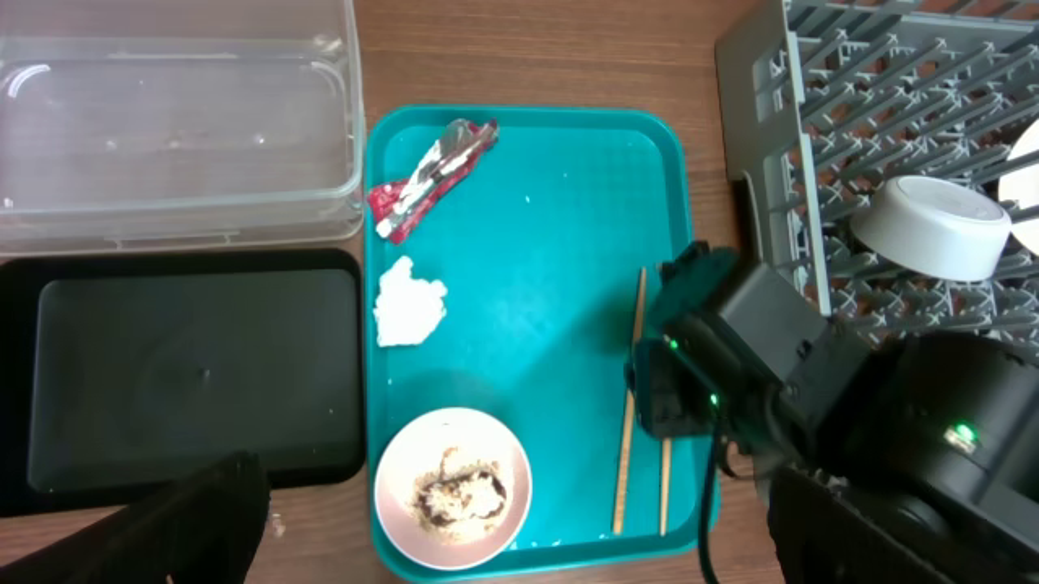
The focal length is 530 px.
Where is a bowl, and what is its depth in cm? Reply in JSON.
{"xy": [452, 427], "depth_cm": 43.2}
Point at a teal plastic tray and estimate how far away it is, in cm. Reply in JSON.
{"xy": [564, 213], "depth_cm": 50.4}
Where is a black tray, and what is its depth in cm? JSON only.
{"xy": [182, 356], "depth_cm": 43.1}
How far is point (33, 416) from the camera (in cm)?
40.7
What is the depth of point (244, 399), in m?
0.433
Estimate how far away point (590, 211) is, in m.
0.508
